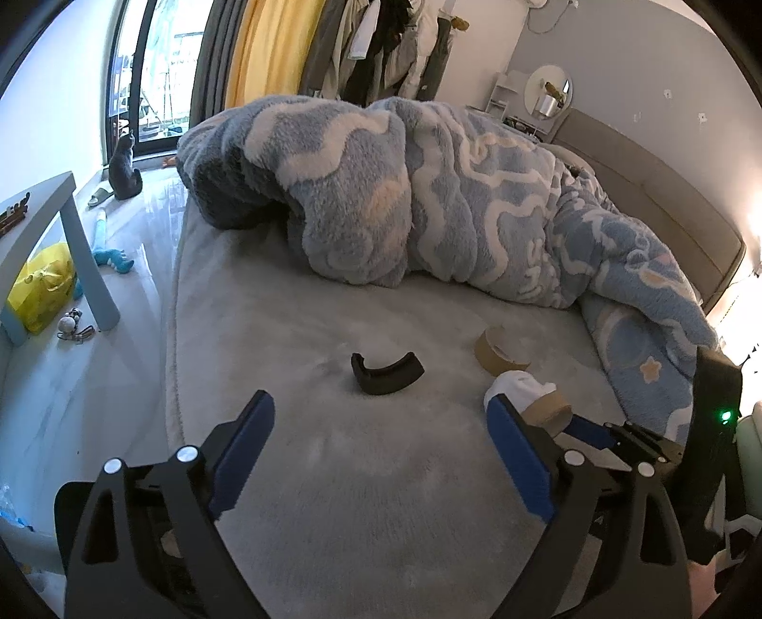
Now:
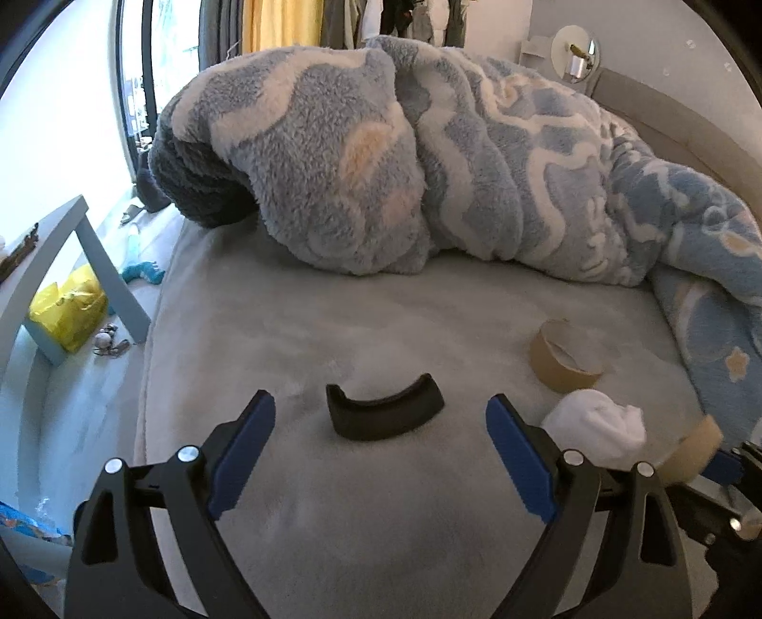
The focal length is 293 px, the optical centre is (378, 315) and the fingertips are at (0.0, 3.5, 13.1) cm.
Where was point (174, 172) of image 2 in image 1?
[226, 182]
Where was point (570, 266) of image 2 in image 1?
[510, 290]
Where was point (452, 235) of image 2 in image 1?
[424, 261]
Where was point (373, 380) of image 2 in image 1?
[374, 358]
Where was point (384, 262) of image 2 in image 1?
[375, 276]
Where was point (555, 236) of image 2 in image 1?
[499, 268]
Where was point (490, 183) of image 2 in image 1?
[457, 227]
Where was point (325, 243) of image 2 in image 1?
[341, 259]
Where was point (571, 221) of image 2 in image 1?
[513, 257]
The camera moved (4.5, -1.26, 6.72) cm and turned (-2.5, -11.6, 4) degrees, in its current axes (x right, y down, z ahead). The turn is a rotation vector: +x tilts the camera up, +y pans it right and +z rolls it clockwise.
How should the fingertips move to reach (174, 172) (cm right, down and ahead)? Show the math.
Match in image 1: (226, 182)
Lens distortion: too large to triangulate
Estimated depth ≈ 14.0 cm
Right of the camera ≈ -13.3 cm
Down from the camera ≈ -9.4 cm
From the fingertips = (right, down, depth) − fingertips = (-13.3, -9.4, 14.0) − (0.0, 3.5, 13.1) = (-13.3, -12.9, 0.9) cm
Would closing now pinch that exact spot? no
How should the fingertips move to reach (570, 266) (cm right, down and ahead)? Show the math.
Match in image 1: (510, 290)
Lens distortion: too large to triangulate
Estimated depth ≈ 22.1 cm
Right of the camera ≈ 17.4 cm
Down from the camera ≈ -4.4 cm
From the fingertips = (right, down, depth) − fingertips = (17.4, -4.4, 22.1) − (0.0, 3.5, 13.1) = (17.4, -7.9, 9.0) cm
Would closing now pinch that exact spot? no
